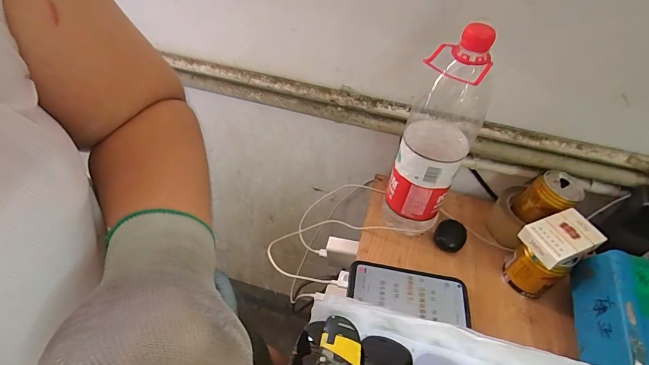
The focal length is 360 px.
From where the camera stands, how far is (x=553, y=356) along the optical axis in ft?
1.15

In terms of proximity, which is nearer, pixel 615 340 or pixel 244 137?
pixel 615 340

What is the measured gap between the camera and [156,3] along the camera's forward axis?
1.884 ft

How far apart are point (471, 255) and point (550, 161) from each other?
19.4 centimetres

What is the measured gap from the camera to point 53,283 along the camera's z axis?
0.708 feet

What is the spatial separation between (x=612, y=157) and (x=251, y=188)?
671mm

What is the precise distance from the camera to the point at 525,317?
504 mm

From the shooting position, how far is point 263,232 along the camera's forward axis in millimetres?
934

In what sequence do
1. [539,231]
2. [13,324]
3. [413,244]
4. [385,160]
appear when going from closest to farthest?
1. [13,324]
2. [539,231]
3. [413,244]
4. [385,160]

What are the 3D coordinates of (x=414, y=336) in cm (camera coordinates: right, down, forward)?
(9.2, 15.7, 37.0)

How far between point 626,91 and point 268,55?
50.7 centimetres

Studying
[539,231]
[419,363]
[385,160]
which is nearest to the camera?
[419,363]

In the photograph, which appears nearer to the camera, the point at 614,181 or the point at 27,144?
the point at 27,144

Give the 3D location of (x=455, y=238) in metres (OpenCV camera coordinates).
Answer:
(0.207, 0.089, 0.573)

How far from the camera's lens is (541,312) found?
51.0cm

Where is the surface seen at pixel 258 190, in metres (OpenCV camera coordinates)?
(-0.152, 0.019, 0.838)

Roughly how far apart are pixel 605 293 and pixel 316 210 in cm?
53.7

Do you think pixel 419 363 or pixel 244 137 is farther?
pixel 244 137

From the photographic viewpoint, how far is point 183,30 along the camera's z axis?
0.59 metres

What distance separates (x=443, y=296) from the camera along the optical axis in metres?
0.50

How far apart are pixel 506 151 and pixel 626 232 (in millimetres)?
218

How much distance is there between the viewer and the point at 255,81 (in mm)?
588

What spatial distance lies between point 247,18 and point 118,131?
327mm
